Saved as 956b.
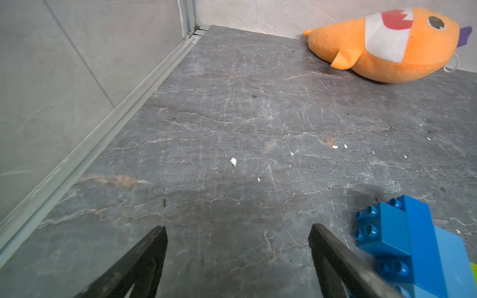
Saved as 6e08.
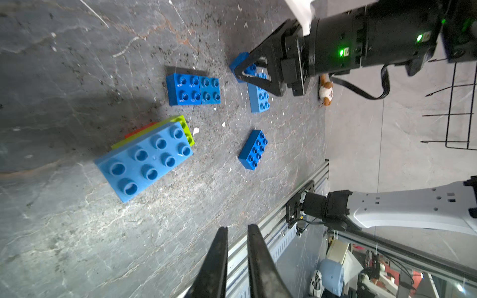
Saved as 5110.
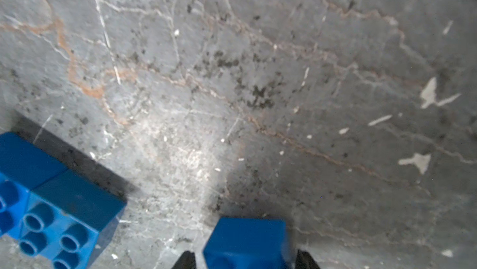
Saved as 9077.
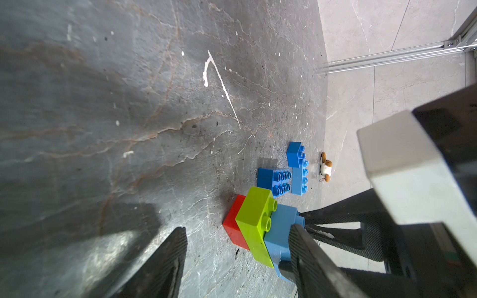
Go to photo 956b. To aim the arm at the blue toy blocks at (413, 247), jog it one hundred thirty-two millimetres to the right and thirty-five millimetres down.
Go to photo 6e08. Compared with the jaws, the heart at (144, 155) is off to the left.
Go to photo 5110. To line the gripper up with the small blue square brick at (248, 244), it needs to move one millimetre to the left.
